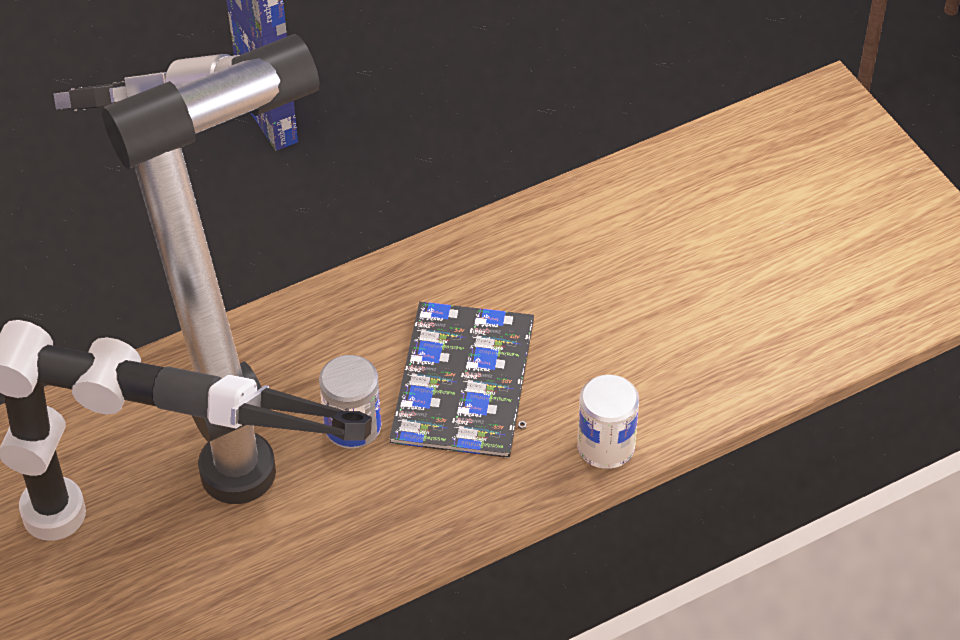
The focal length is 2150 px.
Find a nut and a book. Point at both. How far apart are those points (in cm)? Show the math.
Nut: pixel (352, 425), depth ≈ 236.0 cm
Book: pixel (463, 379), depth ≈ 281.8 cm
Difference in the image plane ≈ 12.4 cm
Depth difference = 281.8 − 236.0 = 45.8 cm
Total distance = √(difference in the image plane² + depth difference²) = √(12.4² + 45.8²) = 47.4 cm
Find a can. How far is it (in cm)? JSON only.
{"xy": [351, 393], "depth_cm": 268.2}
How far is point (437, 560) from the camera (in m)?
2.659
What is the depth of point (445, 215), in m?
4.173
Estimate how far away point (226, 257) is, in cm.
411.0
